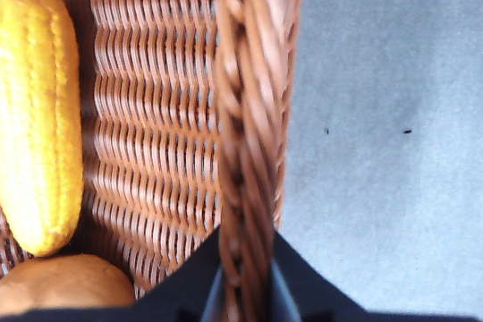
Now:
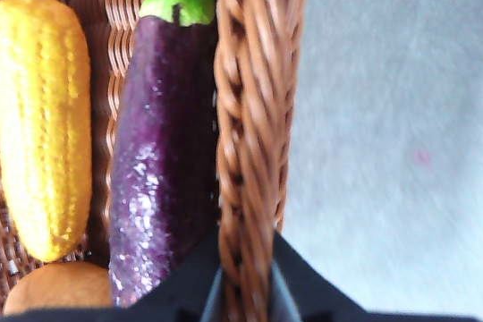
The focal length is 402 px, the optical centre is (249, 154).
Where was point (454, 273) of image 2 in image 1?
[305, 219]
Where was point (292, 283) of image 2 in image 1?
on the gripper
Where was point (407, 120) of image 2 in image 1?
hidden
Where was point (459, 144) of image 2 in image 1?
[302, 111]
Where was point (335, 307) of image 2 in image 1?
on the gripper
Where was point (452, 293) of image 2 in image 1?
[304, 236]
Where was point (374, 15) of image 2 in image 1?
hidden
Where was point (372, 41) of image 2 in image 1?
hidden
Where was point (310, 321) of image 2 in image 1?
on the gripper
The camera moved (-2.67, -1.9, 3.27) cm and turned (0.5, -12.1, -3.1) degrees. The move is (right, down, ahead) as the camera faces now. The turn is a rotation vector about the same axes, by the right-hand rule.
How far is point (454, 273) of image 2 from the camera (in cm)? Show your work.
Same point in image 1: (305, 219)
Lens distortion: small
Corrected for the turn = (305, 219) rotated by (-0.5, 12.1, 3.1) degrees = (392, 232)
Parallax in x = 392 - 454 = -62 px
Pixels from centre = 392 - 249 = 143 px
Depth = (focal length · move right - pixels from centre · move ahead) / parallax = (402 · (-2.67) - 143 · 3.27) / (-62) = (-1073.34 - 467.61) / (-62) = -1540.95 / (-62) = 24.9 cm
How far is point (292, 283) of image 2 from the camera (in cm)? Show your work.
Same point in image 1: it moves with the camera, so can't triangulate
Depth ≈ 9.0 cm
